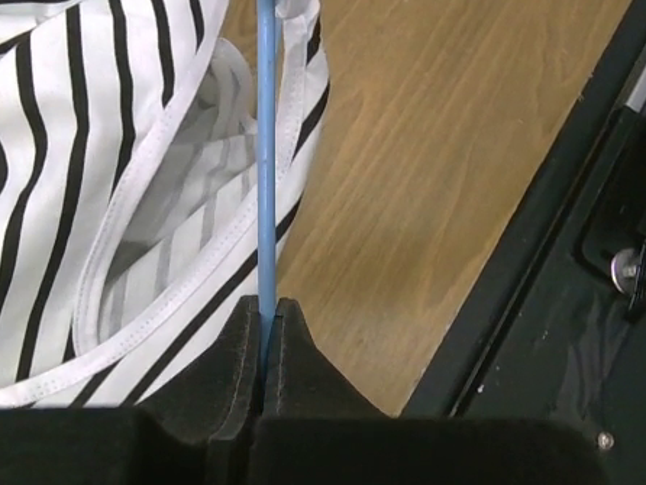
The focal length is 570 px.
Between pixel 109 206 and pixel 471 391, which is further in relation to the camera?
pixel 471 391

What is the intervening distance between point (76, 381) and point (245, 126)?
145mm

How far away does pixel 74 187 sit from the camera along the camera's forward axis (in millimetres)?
217

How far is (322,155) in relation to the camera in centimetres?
31.8

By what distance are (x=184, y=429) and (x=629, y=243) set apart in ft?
1.12

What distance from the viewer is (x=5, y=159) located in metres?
0.22

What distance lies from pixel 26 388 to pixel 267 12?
0.677 ft

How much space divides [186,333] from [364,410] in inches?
7.79

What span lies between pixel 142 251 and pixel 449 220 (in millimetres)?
171

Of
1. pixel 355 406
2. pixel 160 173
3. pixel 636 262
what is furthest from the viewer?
pixel 636 262

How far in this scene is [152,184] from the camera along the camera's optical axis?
9.98 inches

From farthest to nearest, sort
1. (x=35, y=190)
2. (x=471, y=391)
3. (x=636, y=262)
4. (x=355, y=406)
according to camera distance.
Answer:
(x=636, y=262) > (x=471, y=391) > (x=35, y=190) > (x=355, y=406)

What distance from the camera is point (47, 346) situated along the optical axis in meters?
0.25

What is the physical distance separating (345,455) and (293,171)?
0.21m

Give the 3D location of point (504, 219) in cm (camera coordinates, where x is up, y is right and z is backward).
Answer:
(1.4, 10.6, -33.7)

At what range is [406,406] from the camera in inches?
12.02

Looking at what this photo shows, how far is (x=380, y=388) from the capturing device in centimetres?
30.2

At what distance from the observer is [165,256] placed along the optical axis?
265mm

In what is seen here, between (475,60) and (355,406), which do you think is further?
(475,60)

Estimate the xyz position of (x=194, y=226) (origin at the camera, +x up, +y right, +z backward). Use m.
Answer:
(0.008, -0.061, -0.267)

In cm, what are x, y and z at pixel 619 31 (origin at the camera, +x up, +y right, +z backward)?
(14.0, 19.6, -38.2)

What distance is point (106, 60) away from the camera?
220 millimetres

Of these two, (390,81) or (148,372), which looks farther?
(390,81)
